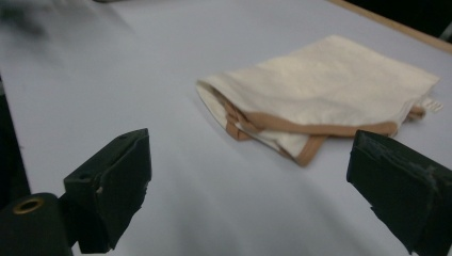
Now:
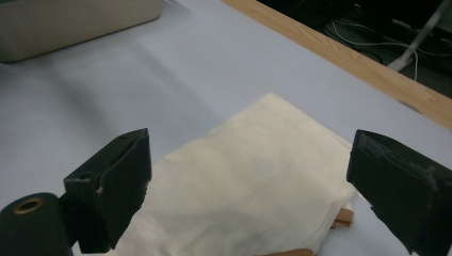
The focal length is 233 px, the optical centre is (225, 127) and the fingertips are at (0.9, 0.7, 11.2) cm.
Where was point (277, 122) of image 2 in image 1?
[343, 53]
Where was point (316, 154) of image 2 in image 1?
[382, 74]
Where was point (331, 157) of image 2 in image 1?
[396, 77]
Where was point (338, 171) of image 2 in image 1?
[404, 85]
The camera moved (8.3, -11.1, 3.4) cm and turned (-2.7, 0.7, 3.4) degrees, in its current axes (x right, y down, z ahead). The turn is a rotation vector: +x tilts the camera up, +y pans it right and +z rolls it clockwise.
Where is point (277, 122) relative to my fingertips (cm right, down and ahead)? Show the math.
In image 1: (343, 53)
Lens distortion: small
With the camera's turn undone = (343, 53) rotated by (2.7, -0.7, -3.4) degrees = (336, 34)
Parallax in y = 34 - 122 = -88 px
Pixels from centre = 34 - 127 = -93 px
Depth = (focal length * move down - pixels from centre * move ahead) / parallax = (233 * (-11.1) - (-93) * 3.4) / (-88) = (-2586.3 - (-316.2)) / (-88) = -2270.1 / (-88) = 25.8 cm
Right of the camera = (x - centre x) * depth / focal length = (277 - 225) * 25.8 / 233 = 5.8 cm
Down from the camera = (y - centre y) * depth / focal length = (122 - 127) * 25.8 / 233 = -0.6 cm
From the fingertips = (right, down, depth) - fingertips = (5.8, -0.6, 25.8) - (0.9, 0.7, 11.2) = (4.9, -1.3, 14.6) cm
Between the fingers? no
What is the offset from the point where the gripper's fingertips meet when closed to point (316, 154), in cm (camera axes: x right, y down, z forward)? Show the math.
In image 1: (382, 74)
Lens distortion: small
With the camera's turn undone = (382, 74) rotated by (2.7, -0.7, -3.4) degrees = (376, 54)
Parallax in y = 54 - 154 = -100 px
Pixels from centre = 54 - 127 = -73 px
Depth = (focal length * move down - pixels from centre * move ahead) / parallax = (233 * (-11.1) - (-73) * 3.4) / (-100) = (-2586.3 - (-248.2)) / (-100) = -2338.1 / (-100) = 23.4 cm
Right of the camera = (x - centre x) * depth / focal length = (316 - 225) * 23.4 / 233 = 9.1 cm
Down from the camera = (y - centre y) * depth / focal length = (154 - 127) * 23.4 / 233 = 2.7 cm
From the fingertips = (right, down, depth) - fingertips = (9.1, 2.7, 23.4) - (0.9, 0.7, 11.2) = (8.2, 2.0, 12.2) cm
Between the fingers? no
